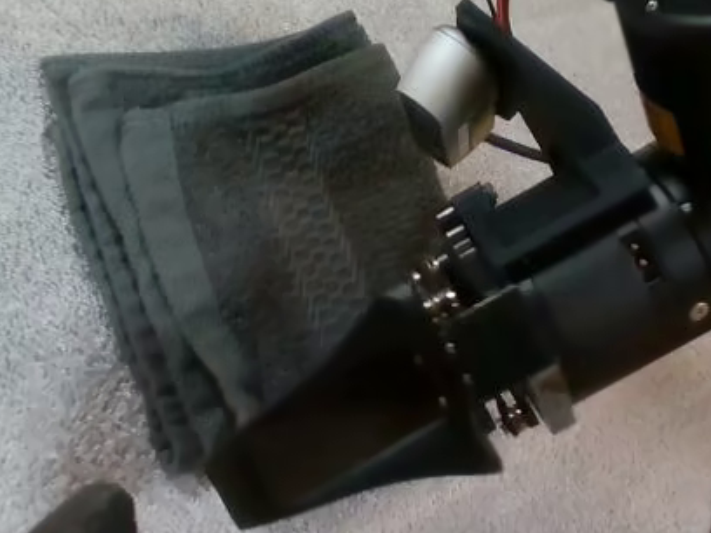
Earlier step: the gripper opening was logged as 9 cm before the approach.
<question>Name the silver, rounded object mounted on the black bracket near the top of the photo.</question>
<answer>A small silver cylinder, possibly a motor or camera</answer>
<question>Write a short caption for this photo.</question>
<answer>Robot gripper over a folded towel</answer>
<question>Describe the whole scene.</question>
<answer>A dark grey-green folded towel with a woven patterned band lies on a pale, textured carpet-like surface. A black robotic gripper with metal screws and a silver cylindrical part reaches in from the right, partly covering the towel.</answer>
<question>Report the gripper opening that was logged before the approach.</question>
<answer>The gripper opening was logged as 9 cm.</answer>
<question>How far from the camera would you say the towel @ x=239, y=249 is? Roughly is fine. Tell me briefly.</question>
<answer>Roughly 36 centimetres.</answer>
